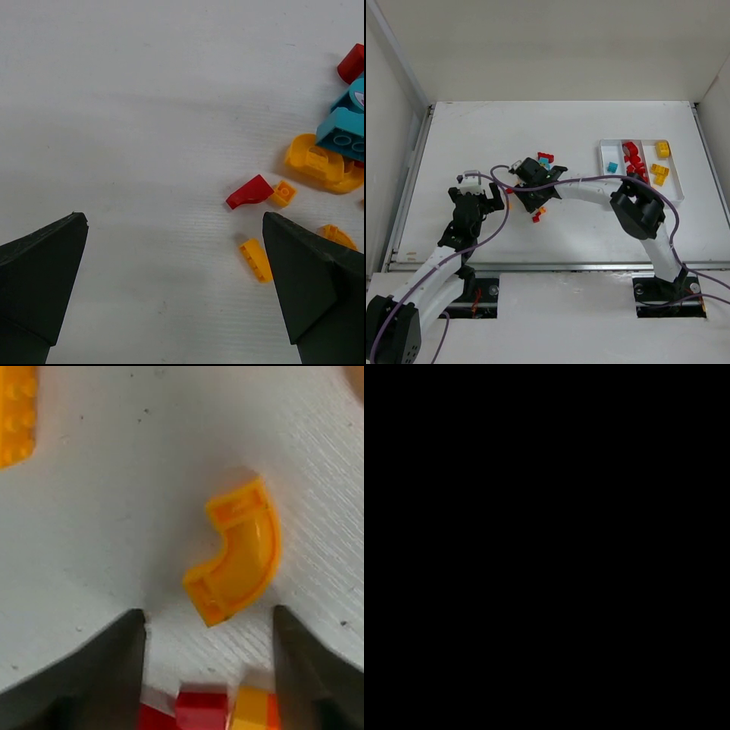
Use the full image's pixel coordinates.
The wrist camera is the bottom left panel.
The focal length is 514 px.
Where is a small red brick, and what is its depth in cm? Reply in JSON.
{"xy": [197, 706], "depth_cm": 15.9}
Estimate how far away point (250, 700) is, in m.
0.156
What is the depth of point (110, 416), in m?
0.134
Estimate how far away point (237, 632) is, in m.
0.154
